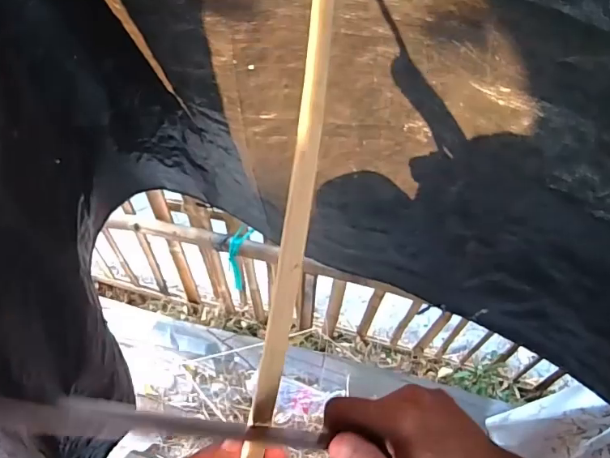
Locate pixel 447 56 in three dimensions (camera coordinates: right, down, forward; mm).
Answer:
(154, -180, 485)

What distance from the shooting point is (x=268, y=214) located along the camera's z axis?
81.8cm

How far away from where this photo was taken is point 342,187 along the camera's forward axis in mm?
682

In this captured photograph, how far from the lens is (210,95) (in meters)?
0.578

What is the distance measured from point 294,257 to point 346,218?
458mm

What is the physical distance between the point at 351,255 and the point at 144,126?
40.5 centimetres

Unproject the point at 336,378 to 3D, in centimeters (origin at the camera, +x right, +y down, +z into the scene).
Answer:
(8.7, 37.2, 122.6)

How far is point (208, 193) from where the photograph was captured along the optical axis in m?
0.935

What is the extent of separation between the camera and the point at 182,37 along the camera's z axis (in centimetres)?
49.5

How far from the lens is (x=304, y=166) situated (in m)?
0.293

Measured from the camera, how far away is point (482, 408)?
117.1 centimetres

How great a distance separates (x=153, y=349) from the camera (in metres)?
1.290

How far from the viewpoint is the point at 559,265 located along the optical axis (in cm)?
64.0

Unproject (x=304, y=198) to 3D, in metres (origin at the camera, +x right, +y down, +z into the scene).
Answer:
(0.000, -0.018, 0.293)

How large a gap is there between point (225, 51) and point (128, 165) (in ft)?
1.551
